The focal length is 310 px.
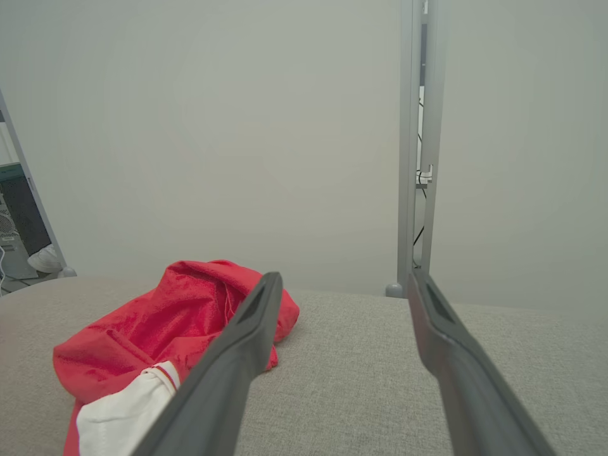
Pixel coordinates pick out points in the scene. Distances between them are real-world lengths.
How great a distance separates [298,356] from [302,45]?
545 millimetres

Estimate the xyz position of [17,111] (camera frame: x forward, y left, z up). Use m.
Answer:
(0.846, 0.729, 0.297)

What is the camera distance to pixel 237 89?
65.6cm

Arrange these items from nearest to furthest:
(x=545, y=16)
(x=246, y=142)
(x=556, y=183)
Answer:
(x=545, y=16) → (x=556, y=183) → (x=246, y=142)

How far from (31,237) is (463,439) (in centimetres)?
188.7

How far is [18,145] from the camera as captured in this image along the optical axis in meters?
0.88

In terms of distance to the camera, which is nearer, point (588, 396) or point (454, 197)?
point (588, 396)

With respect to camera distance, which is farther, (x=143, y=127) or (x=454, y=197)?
(x=143, y=127)

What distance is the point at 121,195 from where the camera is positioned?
840mm

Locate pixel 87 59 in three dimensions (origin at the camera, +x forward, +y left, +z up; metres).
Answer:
(0.732, 0.480, 0.374)

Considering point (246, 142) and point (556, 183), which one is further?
point (246, 142)

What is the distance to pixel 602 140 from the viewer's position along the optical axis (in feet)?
1.56

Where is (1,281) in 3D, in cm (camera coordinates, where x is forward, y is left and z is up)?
(149.4, 135.0, -23.9)

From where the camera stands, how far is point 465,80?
521mm

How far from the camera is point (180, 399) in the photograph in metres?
0.06

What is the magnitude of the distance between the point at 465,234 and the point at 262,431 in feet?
1.78

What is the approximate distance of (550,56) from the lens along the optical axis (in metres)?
0.47

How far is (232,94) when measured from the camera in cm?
66.3

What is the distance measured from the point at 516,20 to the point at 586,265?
0.47 meters

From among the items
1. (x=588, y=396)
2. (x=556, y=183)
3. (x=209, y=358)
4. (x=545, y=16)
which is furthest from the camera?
(x=556, y=183)

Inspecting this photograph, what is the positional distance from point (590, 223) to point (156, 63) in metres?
0.92

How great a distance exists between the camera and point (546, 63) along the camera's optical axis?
470mm

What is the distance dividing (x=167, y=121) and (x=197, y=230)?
0.26m
